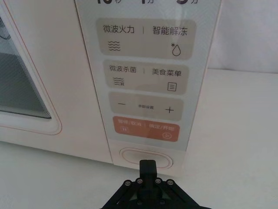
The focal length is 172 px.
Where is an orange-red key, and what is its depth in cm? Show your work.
Position in the image: (146, 129)
Edges: (113, 124), (178, 133)
Size in the image = √((178 − 113)² + (133 − 124)²) = 66 px
Real size ≈ 5.8 cm
Depth = focal length × real size ÷ size in the image = 172 × 5.8 ÷ 66 = 15.1 cm
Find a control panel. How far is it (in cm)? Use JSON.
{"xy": [145, 78], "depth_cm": 11.8}
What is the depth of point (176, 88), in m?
0.118
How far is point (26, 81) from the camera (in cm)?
15.3
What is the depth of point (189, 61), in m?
0.104
